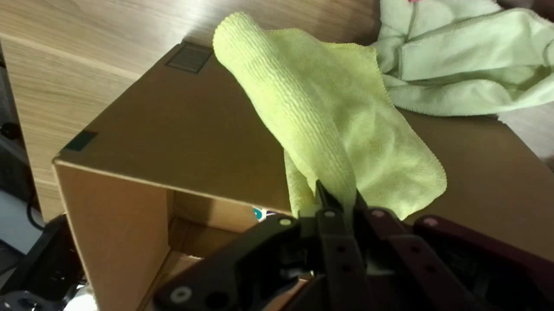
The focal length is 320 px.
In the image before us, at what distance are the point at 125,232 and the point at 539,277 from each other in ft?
1.21

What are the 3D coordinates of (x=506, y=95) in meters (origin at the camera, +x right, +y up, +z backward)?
(0.281, 0.076, -0.392)

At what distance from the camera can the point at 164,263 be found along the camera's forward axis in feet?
1.77

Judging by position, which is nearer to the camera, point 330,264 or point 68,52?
point 330,264

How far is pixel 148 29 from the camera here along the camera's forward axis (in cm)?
42.1

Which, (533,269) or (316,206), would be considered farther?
(316,206)

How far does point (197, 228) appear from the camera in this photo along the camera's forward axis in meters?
0.62

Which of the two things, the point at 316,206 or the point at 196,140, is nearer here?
the point at 316,206

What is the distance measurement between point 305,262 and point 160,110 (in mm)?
218

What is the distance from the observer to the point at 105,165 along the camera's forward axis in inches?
8.58

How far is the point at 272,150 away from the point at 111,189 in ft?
0.52

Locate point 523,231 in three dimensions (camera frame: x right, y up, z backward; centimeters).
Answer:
(20.0, -6.1, -26.0)

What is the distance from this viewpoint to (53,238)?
0.63 meters

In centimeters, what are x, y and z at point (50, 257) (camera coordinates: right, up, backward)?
(-43.0, -18.9, -60.0)

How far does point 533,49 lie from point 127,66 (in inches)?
20.57

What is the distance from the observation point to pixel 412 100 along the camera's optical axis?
40.5cm

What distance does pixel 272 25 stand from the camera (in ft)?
1.32

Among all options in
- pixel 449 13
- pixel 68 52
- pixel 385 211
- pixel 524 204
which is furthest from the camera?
pixel 68 52

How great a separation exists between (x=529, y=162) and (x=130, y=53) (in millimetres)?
522

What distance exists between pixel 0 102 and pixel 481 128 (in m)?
1.85

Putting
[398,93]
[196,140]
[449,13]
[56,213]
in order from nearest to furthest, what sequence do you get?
1. [196,140]
2. [449,13]
3. [398,93]
4. [56,213]

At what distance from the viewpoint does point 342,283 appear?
82 mm

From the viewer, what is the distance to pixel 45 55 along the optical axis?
45.6 cm
